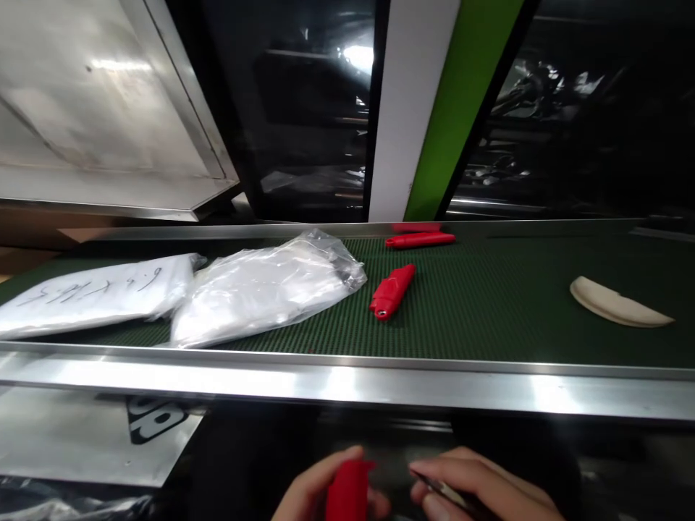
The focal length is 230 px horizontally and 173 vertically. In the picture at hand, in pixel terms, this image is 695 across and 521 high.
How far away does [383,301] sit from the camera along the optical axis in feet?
0.987

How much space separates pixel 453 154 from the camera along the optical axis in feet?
1.350

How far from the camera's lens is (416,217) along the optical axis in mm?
543

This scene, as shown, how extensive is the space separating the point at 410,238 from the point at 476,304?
40.7 cm

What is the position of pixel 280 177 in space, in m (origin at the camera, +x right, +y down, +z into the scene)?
(-0.215, -0.363, 0.794)

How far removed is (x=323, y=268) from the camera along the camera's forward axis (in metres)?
0.364

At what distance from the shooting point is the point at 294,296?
0.342 meters

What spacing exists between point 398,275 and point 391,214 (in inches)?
9.61

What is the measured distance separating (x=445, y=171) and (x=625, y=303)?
390 mm

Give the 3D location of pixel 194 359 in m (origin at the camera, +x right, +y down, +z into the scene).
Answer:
(-0.171, 0.150, 0.281)

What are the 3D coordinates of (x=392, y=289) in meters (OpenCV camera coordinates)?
(0.064, 0.053, 0.311)

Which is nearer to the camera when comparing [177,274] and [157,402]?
[177,274]

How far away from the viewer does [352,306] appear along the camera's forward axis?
0.329m

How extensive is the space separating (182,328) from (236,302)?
0.070 metres

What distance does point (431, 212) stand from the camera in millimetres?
527

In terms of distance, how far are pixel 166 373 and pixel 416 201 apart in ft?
1.801

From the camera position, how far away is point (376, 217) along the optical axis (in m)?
0.520

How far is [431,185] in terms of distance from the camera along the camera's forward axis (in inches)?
18.43

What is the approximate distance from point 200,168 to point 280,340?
43.9cm
